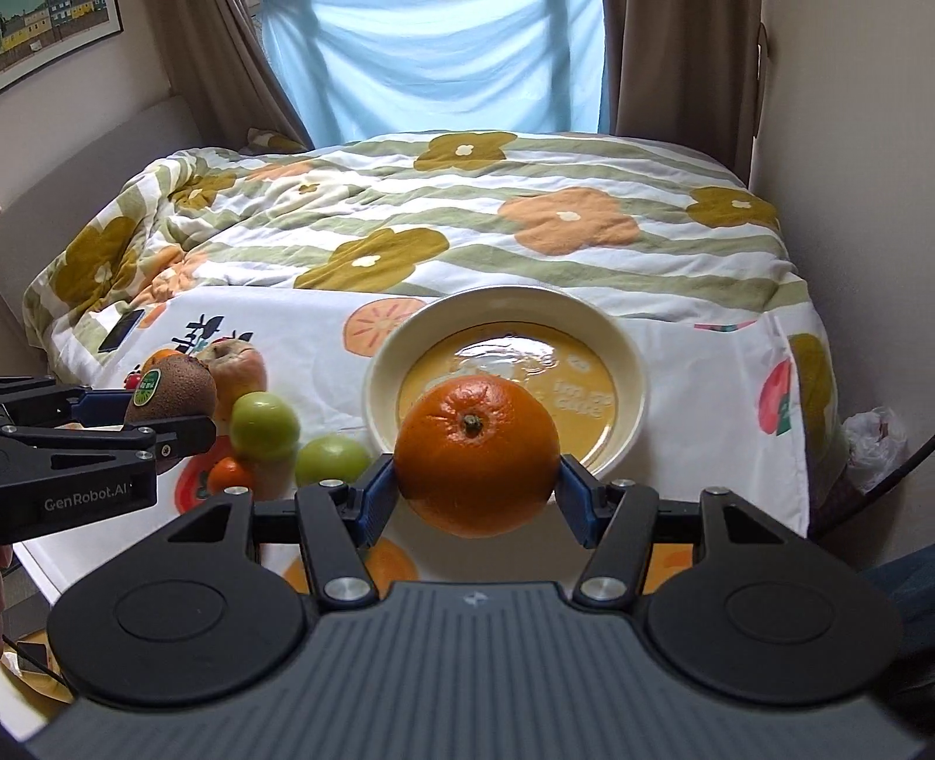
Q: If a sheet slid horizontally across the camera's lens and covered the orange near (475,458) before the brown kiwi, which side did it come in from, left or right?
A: right
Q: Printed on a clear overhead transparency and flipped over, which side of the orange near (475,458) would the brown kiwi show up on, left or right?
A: right
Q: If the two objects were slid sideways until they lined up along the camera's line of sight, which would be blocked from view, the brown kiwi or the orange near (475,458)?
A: the brown kiwi
